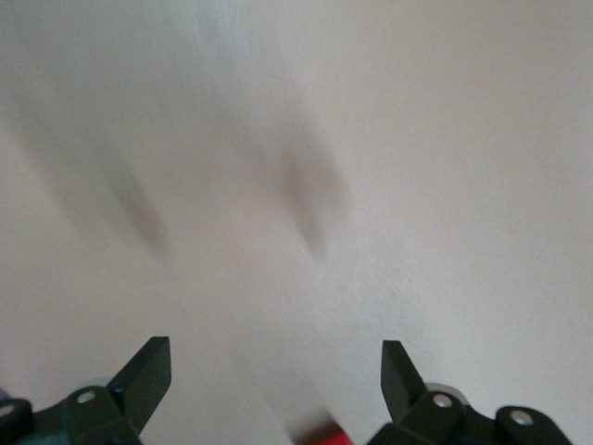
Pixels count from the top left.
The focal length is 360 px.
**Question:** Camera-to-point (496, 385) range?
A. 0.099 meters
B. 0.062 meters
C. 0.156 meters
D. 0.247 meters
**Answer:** D

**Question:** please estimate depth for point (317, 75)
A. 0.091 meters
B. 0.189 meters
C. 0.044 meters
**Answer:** B

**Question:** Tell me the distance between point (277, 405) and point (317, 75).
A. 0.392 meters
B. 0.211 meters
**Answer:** B

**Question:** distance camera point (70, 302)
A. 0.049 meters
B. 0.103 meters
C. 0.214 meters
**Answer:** C

